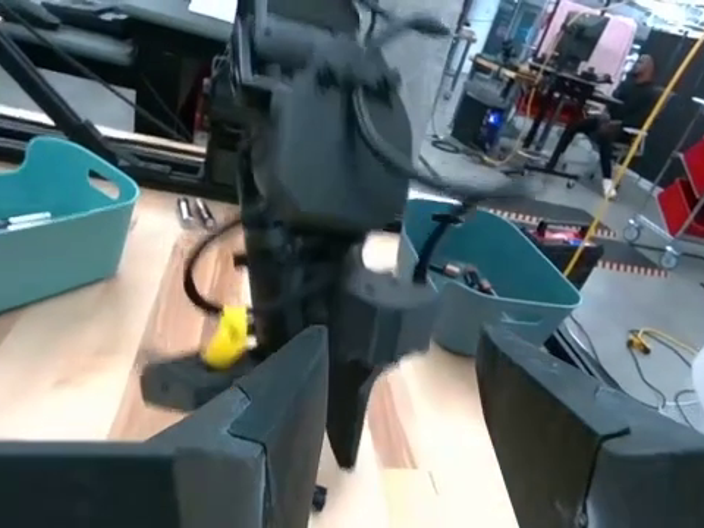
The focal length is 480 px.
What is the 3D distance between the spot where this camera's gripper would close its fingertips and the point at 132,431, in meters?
0.26

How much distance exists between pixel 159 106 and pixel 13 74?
420 mm

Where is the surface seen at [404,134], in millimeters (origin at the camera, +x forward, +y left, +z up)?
(205, -23, 56)

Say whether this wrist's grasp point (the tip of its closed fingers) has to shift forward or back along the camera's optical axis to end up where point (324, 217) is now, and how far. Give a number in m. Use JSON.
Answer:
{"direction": "forward", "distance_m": 0.089}

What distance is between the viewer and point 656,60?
3.81m

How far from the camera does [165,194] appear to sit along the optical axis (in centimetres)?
57.7

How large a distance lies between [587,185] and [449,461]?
15.610 ft

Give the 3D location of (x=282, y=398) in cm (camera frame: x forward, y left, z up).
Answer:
(7.1, 1.0, -2.0)

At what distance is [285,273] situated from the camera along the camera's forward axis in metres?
0.24

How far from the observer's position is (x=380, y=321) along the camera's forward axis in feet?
0.76

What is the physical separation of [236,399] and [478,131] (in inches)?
188.07

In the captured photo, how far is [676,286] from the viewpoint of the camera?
10.506 ft

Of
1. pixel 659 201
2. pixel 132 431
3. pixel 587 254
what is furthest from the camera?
pixel 659 201

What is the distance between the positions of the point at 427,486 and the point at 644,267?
3661 millimetres

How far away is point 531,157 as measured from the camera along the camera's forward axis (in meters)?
4.45

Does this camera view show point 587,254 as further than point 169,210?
Yes

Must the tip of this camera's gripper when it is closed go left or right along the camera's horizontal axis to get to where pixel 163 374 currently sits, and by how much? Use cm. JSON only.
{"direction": "left", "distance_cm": 9.7}

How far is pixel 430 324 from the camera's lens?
0.25 m

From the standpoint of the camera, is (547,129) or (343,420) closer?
(343,420)

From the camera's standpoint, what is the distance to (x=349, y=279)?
0.24m

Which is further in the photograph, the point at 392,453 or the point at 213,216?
the point at 213,216

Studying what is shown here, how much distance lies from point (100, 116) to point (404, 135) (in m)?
0.80

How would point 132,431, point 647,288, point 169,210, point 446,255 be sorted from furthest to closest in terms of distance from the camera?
point 647,288 → point 446,255 → point 169,210 → point 132,431

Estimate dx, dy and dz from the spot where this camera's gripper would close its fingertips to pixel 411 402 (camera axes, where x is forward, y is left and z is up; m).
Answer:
(0.279, -0.038, -0.095)

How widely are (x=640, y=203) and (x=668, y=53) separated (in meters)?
1.20

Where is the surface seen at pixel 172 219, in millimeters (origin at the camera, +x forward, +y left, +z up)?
(532, 201, 50)

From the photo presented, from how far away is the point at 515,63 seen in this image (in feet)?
13.71
